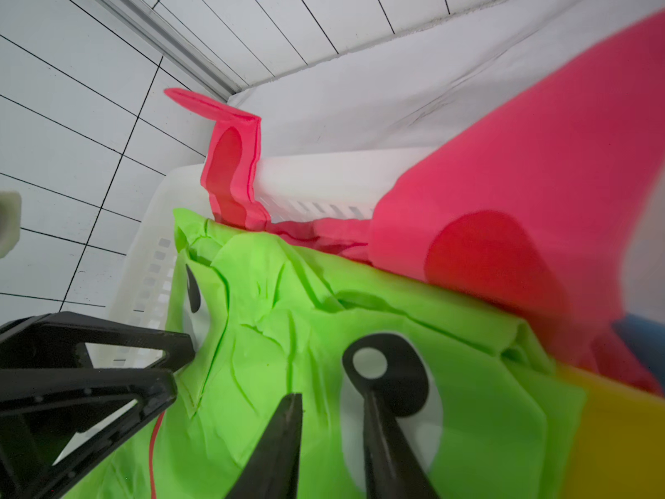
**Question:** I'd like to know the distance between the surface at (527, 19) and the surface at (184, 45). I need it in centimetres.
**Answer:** 47.4

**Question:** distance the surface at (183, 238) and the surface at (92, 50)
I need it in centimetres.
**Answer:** 39.3

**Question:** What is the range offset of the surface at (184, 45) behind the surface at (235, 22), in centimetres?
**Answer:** 7.1

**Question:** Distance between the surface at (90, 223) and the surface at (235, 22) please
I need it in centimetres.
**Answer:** 34.1

